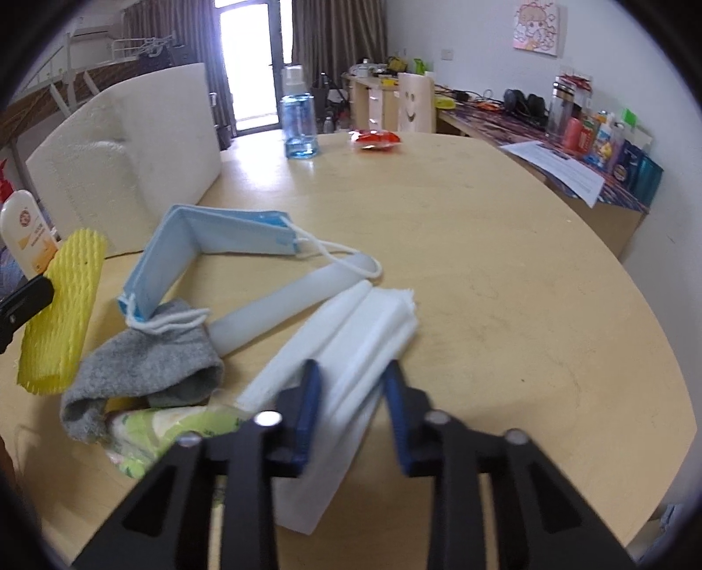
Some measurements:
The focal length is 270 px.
the spot at pixel [190, 339] z-depth: 11 cm
pixel of the green tissue pack: [154, 430]
the pale plastic strip depth: 14 cm
